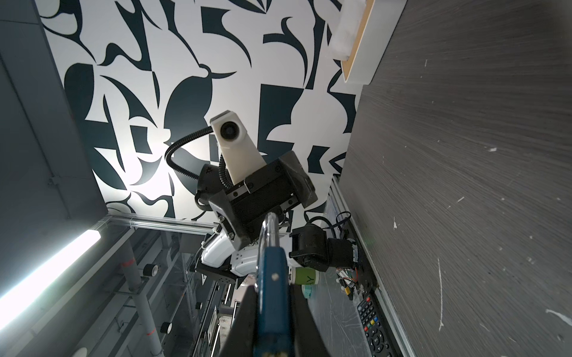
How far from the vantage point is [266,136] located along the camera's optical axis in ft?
2.26

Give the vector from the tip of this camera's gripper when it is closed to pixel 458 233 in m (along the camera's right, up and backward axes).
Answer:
(0.212, -0.005, -0.133)

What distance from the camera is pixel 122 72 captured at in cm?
61.8

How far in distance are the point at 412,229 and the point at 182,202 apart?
30.46 inches

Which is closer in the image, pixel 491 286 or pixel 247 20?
pixel 491 286

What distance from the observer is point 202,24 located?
1.837 ft

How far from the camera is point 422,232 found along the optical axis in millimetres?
280

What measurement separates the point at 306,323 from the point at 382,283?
374 mm

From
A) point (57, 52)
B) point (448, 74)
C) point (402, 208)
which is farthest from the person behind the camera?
point (57, 52)

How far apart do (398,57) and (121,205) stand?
1.03 meters

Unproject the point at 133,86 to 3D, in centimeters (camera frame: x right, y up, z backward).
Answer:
(-44.2, 28.0, -63.5)

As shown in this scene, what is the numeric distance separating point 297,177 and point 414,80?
28.2 cm

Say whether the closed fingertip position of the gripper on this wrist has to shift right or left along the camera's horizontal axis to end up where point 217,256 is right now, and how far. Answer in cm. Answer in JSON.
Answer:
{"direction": "left", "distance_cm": 13.9}

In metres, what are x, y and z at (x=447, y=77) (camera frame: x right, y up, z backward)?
(0.230, 0.128, -0.264)

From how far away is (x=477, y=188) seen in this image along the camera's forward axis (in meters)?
0.21

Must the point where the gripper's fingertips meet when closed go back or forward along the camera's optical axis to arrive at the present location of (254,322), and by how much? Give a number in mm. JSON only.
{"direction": "back", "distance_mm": 27}

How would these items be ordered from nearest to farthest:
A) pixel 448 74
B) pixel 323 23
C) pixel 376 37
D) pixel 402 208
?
pixel 448 74, pixel 402 208, pixel 376 37, pixel 323 23

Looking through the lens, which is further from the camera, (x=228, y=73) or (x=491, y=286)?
(x=228, y=73)

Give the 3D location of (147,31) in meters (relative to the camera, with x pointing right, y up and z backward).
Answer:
(-0.358, 0.399, -0.571)

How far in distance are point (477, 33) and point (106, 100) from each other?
0.89m

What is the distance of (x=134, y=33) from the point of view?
1.883 ft

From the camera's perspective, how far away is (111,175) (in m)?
0.78

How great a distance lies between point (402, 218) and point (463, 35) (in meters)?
0.24

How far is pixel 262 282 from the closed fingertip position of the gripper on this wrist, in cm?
1.9

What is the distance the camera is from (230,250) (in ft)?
1.64

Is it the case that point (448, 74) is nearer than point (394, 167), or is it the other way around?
point (448, 74)

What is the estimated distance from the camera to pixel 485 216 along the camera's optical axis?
200 millimetres
